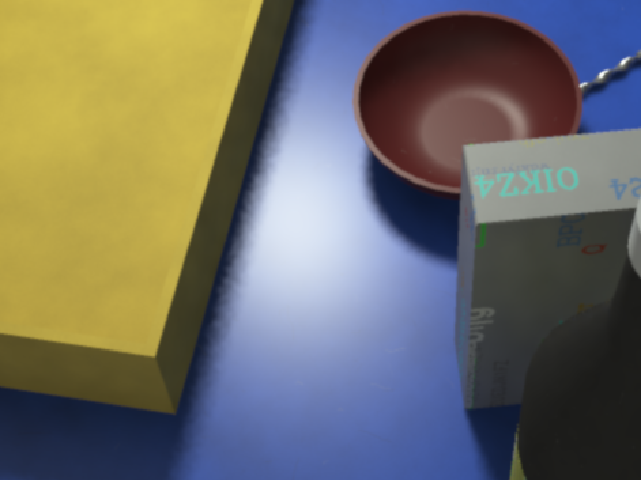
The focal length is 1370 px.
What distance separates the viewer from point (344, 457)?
0.655 m

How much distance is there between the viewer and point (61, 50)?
79.3 centimetres

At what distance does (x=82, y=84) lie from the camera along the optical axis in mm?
779

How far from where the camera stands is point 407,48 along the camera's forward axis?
0.753m

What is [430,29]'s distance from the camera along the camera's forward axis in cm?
75.2

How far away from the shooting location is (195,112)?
2.508 ft

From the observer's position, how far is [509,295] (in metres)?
0.570

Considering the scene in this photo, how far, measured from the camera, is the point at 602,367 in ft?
1.372
